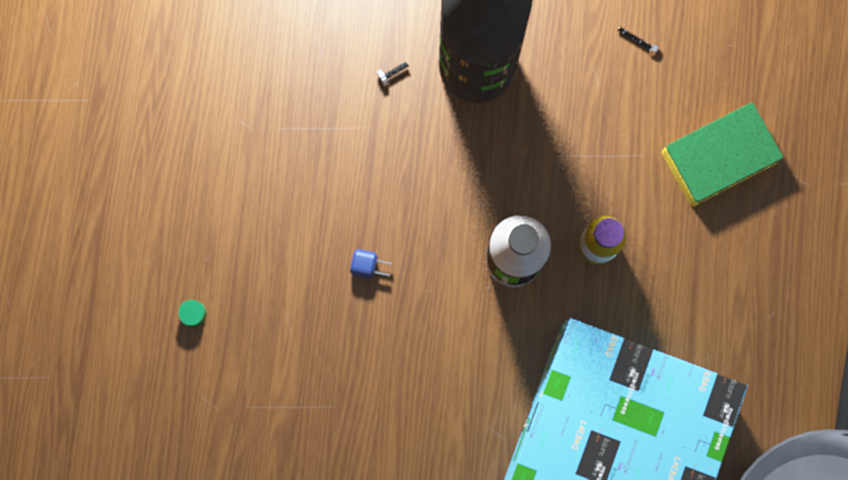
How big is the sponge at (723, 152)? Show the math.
True size ~ 11.4 cm
Edge pixels: (675, 178), (768, 130)
Apparent size = sqrt((768 - 675)**2 + (178 - 130)**2) = 105 px
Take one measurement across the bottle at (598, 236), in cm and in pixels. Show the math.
True size ~ 4.3 cm
Edge pixels: (588, 226), (616, 254)
Apparent size = sqrt((616 - 588)**2 + (254 - 226)**2) = 40 px
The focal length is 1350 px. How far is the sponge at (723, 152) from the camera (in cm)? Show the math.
Distance = focal length * true size / apparent size = 1350 * 11.4 / 105 = 146.6 cm
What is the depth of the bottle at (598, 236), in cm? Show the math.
Distance = focal length * true size / apparent size = 1350 * 4.3 / 40 = 145.1 cm
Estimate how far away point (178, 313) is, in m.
1.461
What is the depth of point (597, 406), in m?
1.369
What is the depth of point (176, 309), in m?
1.483
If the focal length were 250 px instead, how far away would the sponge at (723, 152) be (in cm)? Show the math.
Distance = focal length * true size / apparent size = 250 * 11.4 / 105 = 27.1 cm
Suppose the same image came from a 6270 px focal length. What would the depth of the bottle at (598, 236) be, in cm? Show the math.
Distance = focal length * true size / apparent size = 6270 * 4.3 / 40 = 674.0 cm
